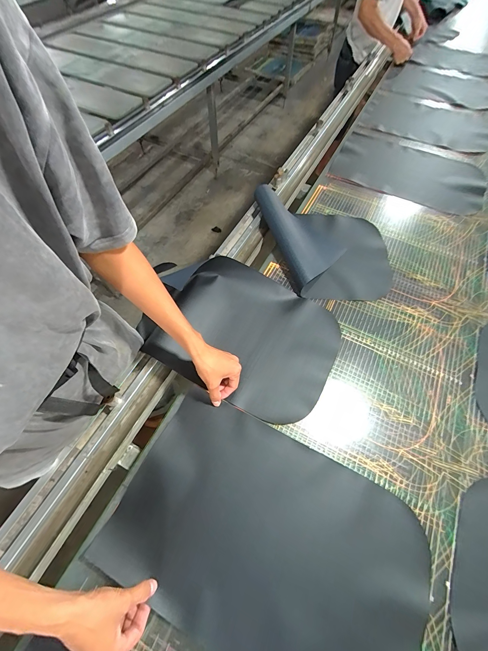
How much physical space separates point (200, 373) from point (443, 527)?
1.681 ft

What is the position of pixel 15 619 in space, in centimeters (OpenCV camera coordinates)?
(-25.2, 32.5, 29.6)

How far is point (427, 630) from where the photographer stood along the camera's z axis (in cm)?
41.0

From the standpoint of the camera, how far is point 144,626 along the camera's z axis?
1.262 ft

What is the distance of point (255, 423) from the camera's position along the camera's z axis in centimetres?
54.6

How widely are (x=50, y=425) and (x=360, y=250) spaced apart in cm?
85.0

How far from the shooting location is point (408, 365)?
0.621 meters

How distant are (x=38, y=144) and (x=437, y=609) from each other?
782 mm

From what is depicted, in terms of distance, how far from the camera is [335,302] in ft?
2.274

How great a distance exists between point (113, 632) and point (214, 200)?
80.64 inches

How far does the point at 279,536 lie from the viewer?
46.6 centimetres

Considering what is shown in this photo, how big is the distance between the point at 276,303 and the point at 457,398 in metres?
0.452

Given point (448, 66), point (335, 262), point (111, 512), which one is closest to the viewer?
point (111, 512)

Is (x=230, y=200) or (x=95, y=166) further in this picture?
(x=230, y=200)

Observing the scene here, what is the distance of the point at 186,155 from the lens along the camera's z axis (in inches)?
81.67

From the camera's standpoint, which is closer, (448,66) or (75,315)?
(75,315)

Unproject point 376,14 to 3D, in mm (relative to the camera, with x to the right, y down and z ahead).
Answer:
(647, -1516, 1307)

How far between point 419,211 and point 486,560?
909 millimetres

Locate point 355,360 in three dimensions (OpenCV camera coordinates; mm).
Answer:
(259, 82, 622)

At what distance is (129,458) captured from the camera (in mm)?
542

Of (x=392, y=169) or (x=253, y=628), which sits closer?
(x=253, y=628)

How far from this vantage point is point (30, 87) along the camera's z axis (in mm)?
196

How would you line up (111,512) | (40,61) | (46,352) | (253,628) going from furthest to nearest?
(111,512) → (253,628) → (46,352) → (40,61)
